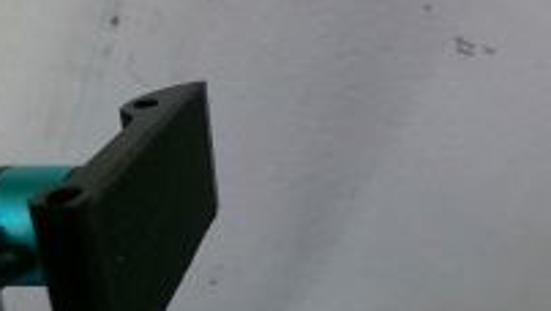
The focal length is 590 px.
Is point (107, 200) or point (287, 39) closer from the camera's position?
point (107, 200)

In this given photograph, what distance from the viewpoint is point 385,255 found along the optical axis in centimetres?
25.2

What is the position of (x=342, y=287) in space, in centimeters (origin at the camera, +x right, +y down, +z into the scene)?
(3.0, 5.7, 25.9)

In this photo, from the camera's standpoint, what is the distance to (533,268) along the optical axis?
24.2 centimetres

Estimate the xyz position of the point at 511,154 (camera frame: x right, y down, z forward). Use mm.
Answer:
(96, 0, 231)

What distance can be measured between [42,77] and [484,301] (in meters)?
0.206

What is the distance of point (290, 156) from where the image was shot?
0.247 meters

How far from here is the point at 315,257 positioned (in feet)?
0.845

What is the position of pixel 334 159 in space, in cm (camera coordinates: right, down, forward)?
(2.5, 0.2, 24.4)

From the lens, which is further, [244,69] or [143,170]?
[244,69]

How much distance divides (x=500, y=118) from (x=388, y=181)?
53 mm

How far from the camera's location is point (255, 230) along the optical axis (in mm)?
259

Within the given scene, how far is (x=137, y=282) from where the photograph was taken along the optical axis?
8.4 centimetres

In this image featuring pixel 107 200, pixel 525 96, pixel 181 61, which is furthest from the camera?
pixel 181 61

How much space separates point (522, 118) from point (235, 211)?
12.5 cm

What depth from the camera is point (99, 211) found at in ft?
0.243

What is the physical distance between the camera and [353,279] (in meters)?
0.257

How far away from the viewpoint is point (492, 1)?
216 mm

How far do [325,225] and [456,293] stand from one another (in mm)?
64

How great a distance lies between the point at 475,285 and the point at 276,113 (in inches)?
4.42

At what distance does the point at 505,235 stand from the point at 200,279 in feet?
0.433

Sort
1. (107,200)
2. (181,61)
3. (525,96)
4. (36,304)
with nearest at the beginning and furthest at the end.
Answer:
(107,200) → (525,96) → (181,61) → (36,304)

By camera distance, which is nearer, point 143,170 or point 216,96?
point 143,170
